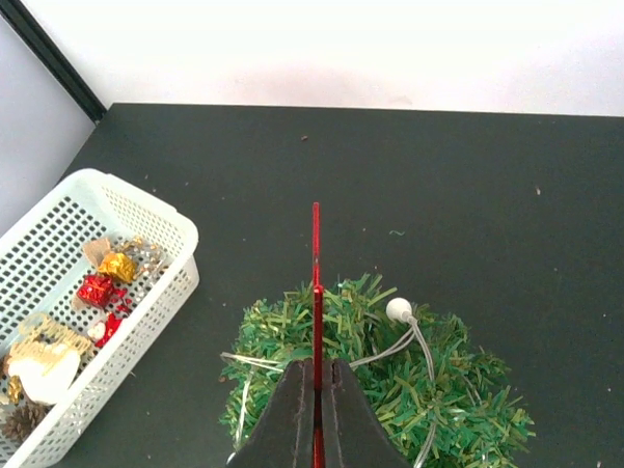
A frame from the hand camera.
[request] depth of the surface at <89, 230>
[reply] roughly 60.2 centimetres
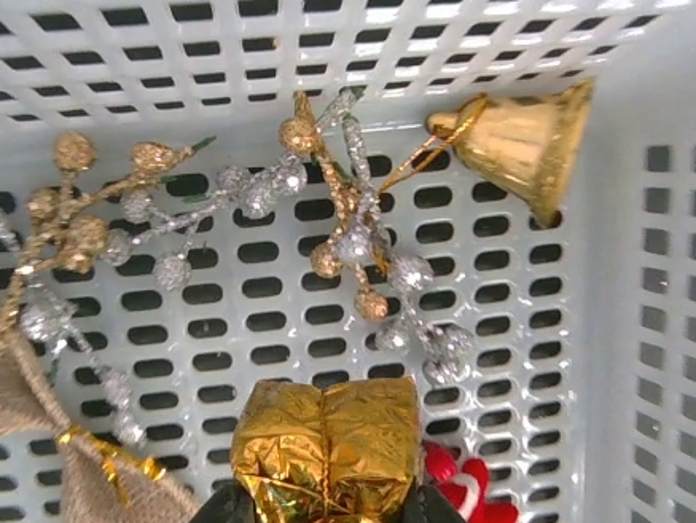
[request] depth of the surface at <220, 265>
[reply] roughly 16.3 centimetres
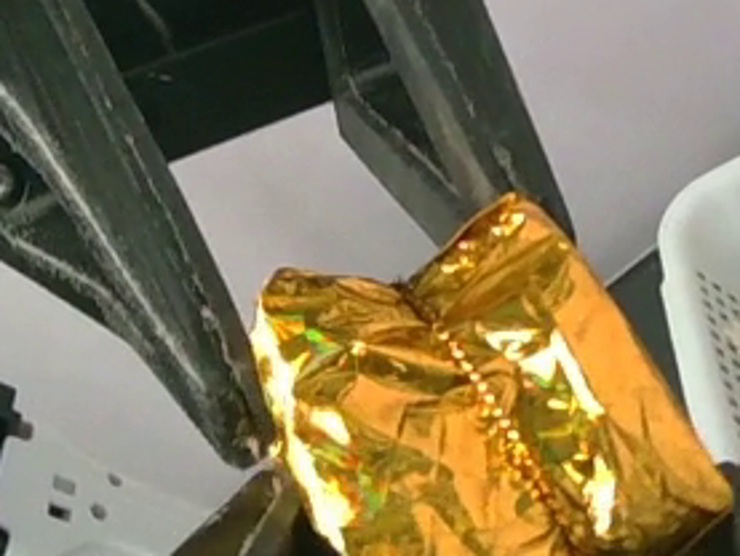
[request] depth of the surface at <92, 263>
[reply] roughly 12.9 centimetres
